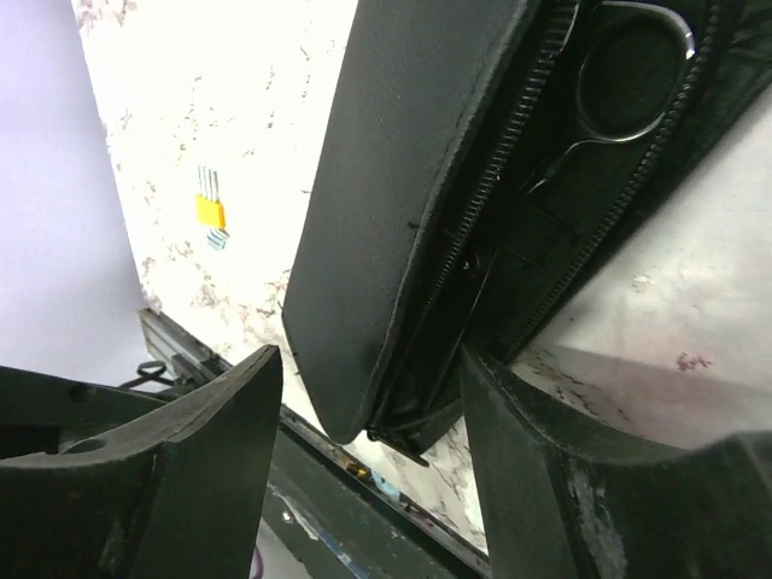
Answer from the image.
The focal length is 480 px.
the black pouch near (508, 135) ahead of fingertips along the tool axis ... 10 mm
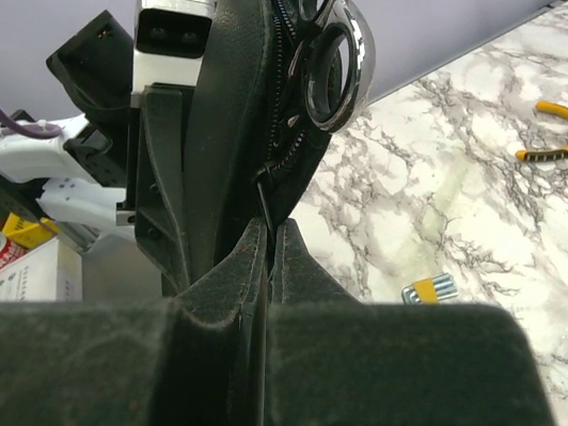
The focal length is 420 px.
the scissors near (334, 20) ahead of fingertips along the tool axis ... 26 mm
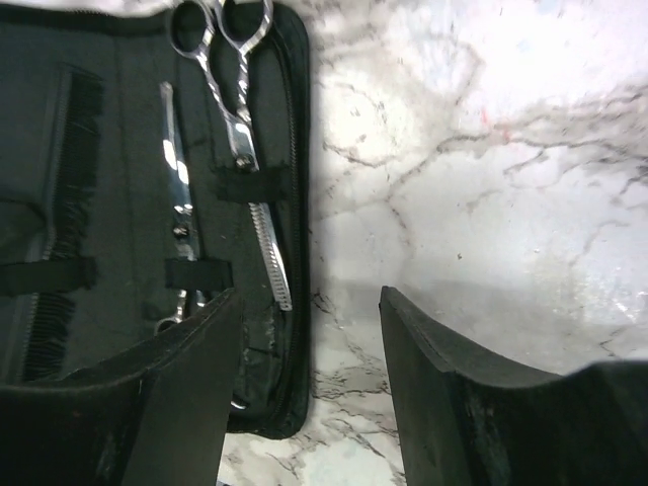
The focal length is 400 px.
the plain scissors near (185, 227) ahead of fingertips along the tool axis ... 59 mm
